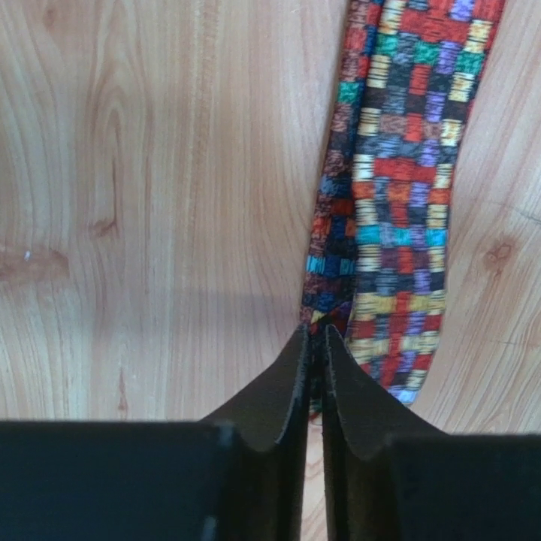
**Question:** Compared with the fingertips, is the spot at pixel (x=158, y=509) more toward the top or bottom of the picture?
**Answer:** Bottom.

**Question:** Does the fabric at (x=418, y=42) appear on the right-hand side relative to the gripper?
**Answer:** Yep.

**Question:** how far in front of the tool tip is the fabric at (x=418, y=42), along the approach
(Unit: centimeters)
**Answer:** 6.3 cm.

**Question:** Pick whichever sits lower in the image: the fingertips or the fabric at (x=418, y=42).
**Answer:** The fingertips.

